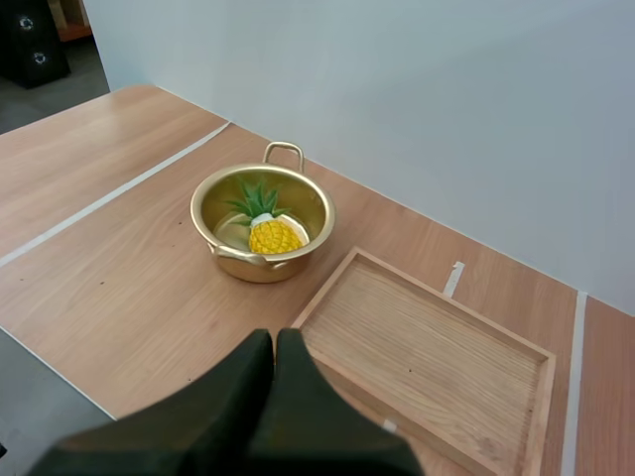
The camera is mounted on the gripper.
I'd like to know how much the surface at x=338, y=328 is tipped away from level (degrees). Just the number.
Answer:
0
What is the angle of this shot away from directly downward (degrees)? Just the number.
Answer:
44
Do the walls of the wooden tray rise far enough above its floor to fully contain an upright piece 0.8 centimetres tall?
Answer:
yes
